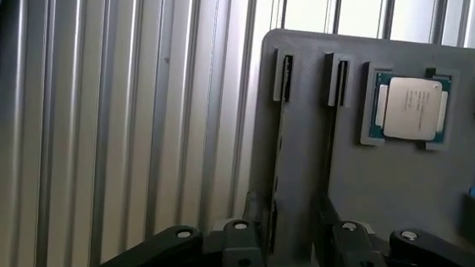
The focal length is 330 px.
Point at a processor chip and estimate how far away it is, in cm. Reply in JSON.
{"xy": [411, 118], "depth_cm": 23.0}
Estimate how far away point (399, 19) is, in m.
0.245
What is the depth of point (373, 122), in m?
0.232
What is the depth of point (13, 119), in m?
0.242
